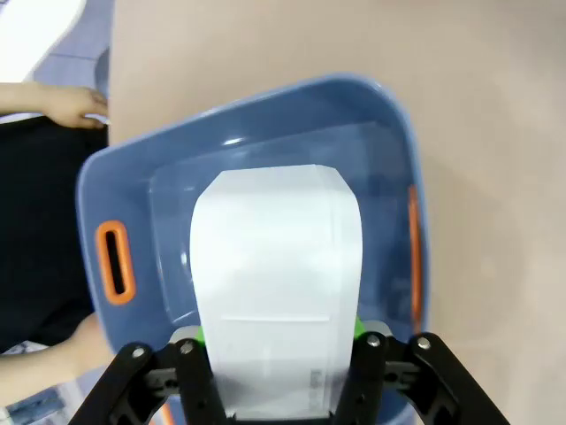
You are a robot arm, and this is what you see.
How far is the spot at pixel [299, 248] away from the spot at pixel [393, 87]? Measure in centimeters. Digits only.
19.2
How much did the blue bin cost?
Can't tell from the photo.
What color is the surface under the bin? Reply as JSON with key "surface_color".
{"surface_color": "beige"}
Find the real distance, not the image one, between the spot at pixel [83, 289] and the point near [276, 275]. Measure in centimeters. Digits only.
49.7
Roughly how much farther back than the point near [276, 275] is the spot at pixel [546, 155]? Measure in centimeters. Digits only.
8.8
camera to the spot at pixel [232, 372] distance pls
Measure in centimeters. Digits only.
9.6
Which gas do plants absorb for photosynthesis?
Carbon dioxide.
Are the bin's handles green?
No, they're orange.
